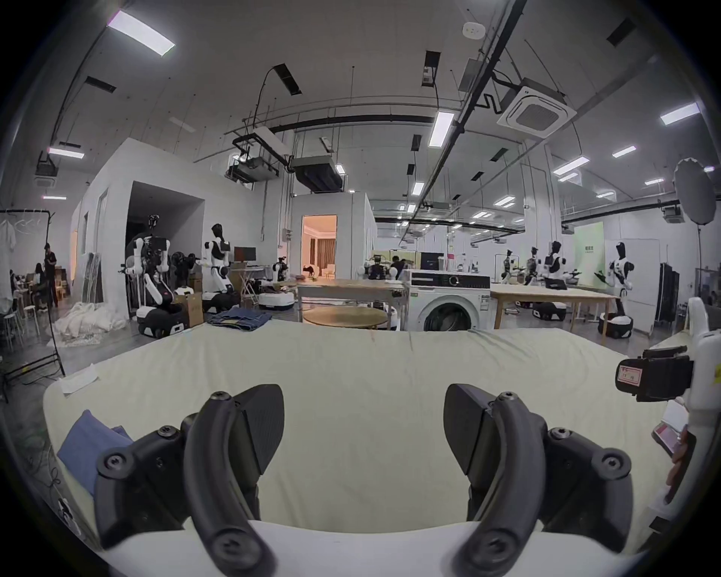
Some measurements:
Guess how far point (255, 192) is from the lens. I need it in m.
5.64
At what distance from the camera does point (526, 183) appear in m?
4.98
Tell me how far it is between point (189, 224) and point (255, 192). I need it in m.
2.45
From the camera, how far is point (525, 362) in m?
0.57
